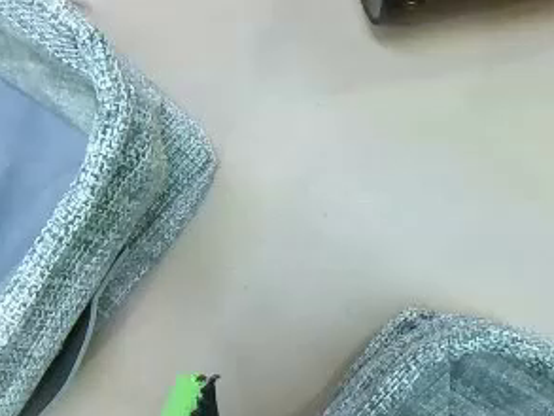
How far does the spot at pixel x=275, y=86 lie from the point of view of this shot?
Roughly 275 millimeters.
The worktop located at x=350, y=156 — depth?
Roughly 271 millimeters.
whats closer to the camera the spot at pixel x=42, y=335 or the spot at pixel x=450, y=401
The spot at pixel x=42, y=335.
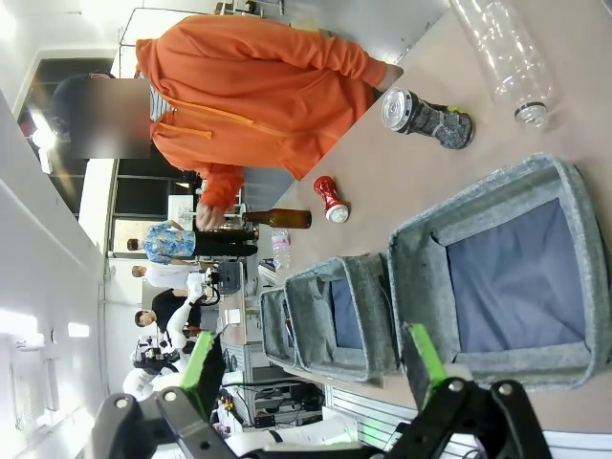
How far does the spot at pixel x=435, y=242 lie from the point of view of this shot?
Roughly 492 millimeters.
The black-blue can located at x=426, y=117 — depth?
Roughly 406 millimeters.
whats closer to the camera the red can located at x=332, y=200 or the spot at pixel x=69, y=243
The red can located at x=332, y=200.
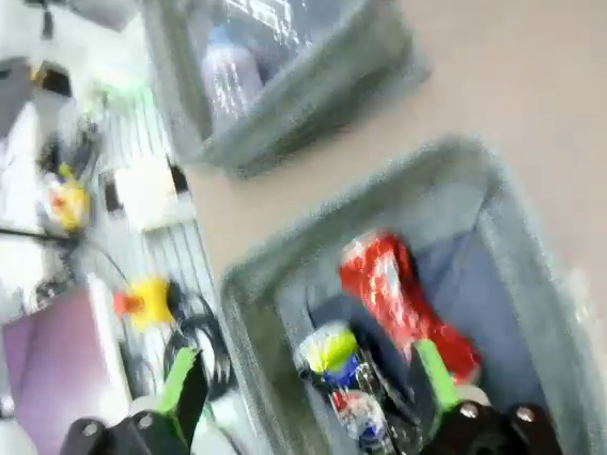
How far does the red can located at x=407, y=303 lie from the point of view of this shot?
Roughly 240 millimeters.
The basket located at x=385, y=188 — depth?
Roughly 252 millimeters.
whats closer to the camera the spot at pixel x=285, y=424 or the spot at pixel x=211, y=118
The spot at pixel x=285, y=424.
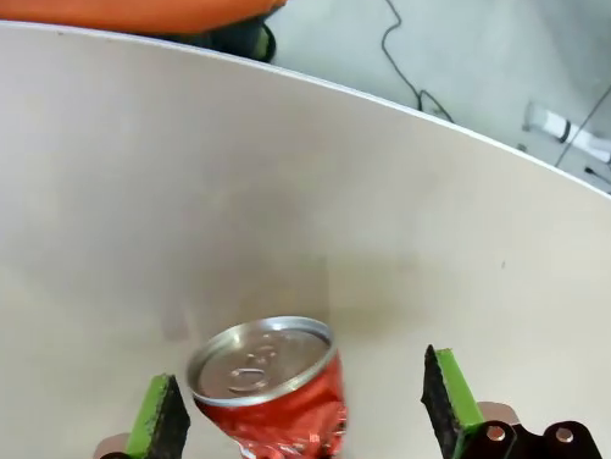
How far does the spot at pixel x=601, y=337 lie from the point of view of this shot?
Roughly 200 millimeters.
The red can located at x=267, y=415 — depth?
Roughly 119 millimeters.
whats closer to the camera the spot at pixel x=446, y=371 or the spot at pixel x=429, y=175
The spot at pixel x=446, y=371.
